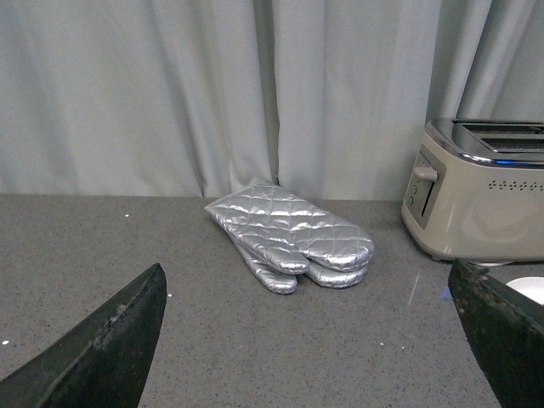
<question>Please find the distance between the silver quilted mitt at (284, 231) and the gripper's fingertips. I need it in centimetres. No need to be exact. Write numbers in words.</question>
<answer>Forty-five centimetres.</answer>
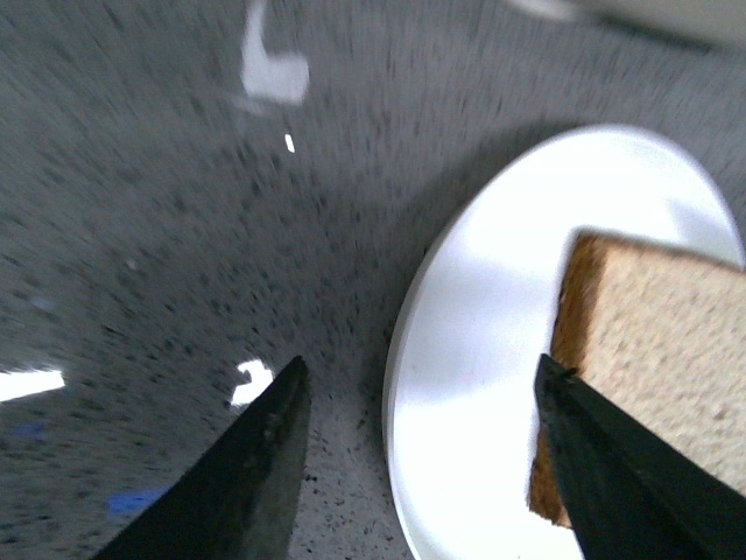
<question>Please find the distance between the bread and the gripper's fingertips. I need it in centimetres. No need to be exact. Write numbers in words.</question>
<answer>Eleven centimetres.</answer>
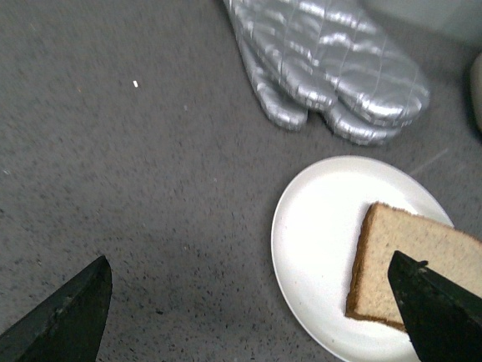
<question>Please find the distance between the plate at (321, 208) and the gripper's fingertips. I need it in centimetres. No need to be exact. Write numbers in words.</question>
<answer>Twenty-three centimetres.</answer>
